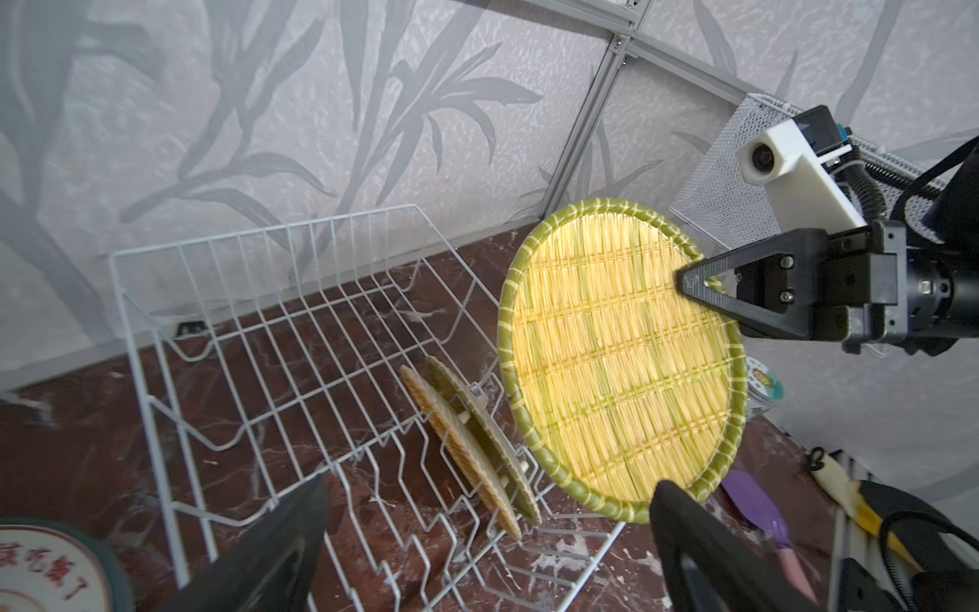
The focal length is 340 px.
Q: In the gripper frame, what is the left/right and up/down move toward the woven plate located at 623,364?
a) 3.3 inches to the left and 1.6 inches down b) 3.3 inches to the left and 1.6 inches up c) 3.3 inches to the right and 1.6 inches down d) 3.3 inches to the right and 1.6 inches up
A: c
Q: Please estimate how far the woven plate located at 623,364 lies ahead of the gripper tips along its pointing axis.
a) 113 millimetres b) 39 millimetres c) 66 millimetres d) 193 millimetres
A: a
